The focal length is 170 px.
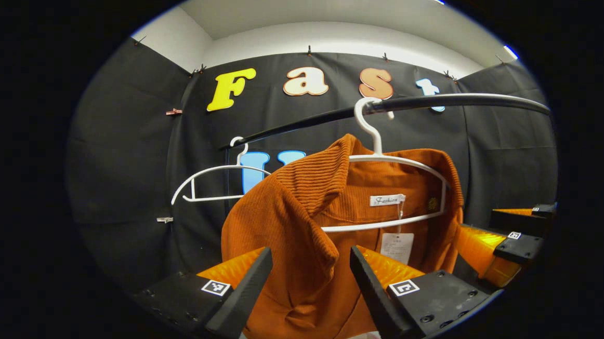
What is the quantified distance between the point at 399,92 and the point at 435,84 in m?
0.393

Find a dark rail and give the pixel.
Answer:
[447, 103]

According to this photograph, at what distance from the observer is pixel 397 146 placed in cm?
71.7

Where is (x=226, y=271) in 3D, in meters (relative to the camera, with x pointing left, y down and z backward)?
(0.055, 0.080, -0.087)

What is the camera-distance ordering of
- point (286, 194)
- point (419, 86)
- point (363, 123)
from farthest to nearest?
1. point (419, 86)
2. point (363, 123)
3. point (286, 194)

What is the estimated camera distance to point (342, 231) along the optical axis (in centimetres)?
20.6

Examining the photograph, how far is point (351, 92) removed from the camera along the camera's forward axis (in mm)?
789

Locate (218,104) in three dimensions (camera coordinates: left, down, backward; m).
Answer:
(0.496, -0.438, -0.820)

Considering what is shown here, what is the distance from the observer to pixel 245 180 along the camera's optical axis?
30.79 inches

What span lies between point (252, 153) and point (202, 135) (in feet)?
1.147

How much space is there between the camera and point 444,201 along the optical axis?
0.180m

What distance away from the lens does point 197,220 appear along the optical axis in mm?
756

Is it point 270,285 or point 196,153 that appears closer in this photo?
point 270,285

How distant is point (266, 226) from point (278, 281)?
96 millimetres

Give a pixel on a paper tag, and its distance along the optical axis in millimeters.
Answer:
[397, 247], 198 millimeters

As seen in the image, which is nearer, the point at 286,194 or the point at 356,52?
the point at 286,194

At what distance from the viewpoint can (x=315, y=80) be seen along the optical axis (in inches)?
31.96

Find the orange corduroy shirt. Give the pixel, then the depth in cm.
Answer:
[301,227], 15.1 cm

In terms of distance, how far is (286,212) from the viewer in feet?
0.537

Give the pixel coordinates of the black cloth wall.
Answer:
(130, 164)

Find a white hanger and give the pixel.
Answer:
(378, 146)

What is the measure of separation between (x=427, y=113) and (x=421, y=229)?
88.7 centimetres
